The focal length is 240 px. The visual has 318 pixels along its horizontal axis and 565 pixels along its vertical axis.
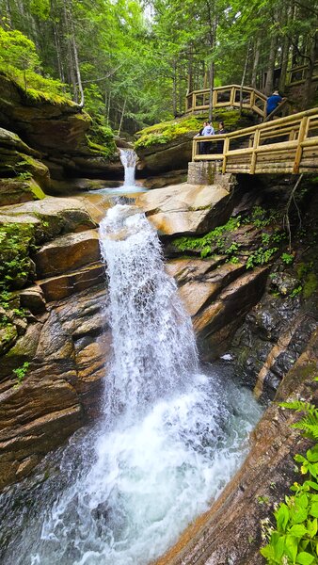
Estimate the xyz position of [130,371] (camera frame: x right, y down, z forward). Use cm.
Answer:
(-72, 222, 603)

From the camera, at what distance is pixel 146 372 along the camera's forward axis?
6.15 metres

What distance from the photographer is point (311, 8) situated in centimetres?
794

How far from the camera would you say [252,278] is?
7.18 m

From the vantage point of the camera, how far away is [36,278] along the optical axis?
592cm

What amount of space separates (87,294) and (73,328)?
1.01 meters

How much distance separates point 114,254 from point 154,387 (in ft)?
12.4

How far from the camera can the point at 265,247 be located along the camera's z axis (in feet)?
24.7

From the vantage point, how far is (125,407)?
5.75 metres

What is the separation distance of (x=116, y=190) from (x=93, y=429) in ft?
34.8

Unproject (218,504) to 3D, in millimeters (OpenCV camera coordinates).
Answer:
(934, 3463, 3775)

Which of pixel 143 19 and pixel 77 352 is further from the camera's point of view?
pixel 143 19

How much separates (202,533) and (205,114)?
14414mm

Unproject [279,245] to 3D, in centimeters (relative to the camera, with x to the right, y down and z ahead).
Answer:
(376, -116, 751)

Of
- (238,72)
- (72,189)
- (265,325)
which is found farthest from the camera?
(238,72)

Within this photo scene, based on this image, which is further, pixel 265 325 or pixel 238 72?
pixel 238 72

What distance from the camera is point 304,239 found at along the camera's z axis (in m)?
7.27

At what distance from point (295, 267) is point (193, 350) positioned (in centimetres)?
384

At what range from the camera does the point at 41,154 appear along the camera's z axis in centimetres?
990

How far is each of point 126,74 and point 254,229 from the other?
56.3 feet

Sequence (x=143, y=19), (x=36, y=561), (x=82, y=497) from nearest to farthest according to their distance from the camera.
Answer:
(x=36, y=561)
(x=82, y=497)
(x=143, y=19)

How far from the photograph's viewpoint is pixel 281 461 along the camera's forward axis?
3152 millimetres

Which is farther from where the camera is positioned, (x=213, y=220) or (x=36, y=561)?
(x=213, y=220)
